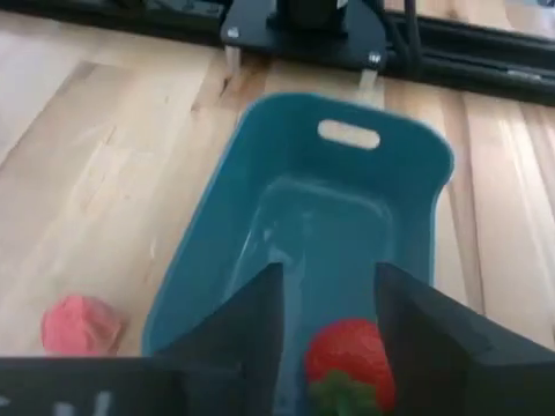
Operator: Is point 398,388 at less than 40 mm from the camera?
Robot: no
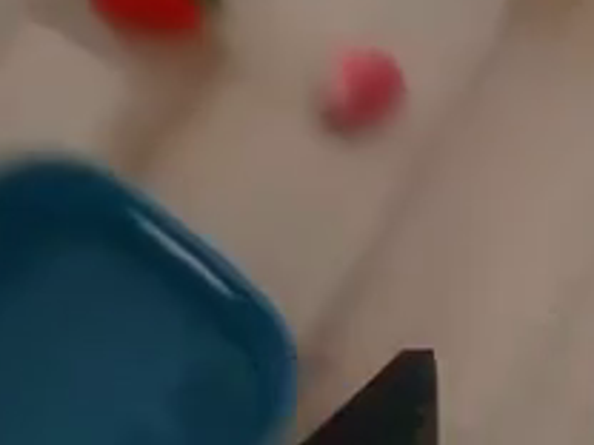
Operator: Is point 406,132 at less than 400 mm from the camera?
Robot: yes
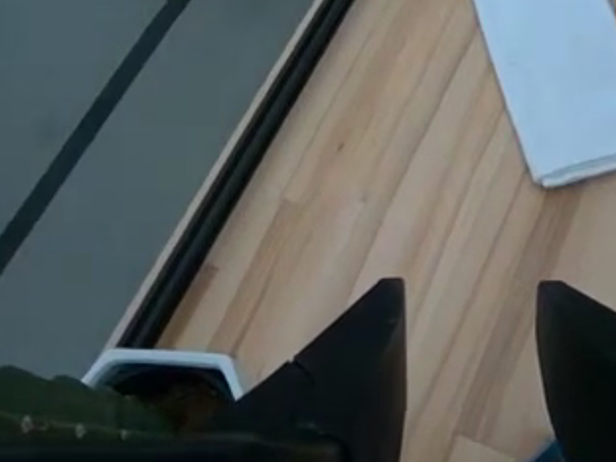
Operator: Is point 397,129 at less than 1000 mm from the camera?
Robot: yes
